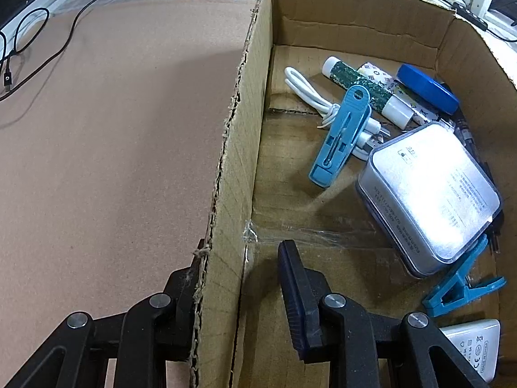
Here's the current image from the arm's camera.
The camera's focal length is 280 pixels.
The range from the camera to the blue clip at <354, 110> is 5 inches.
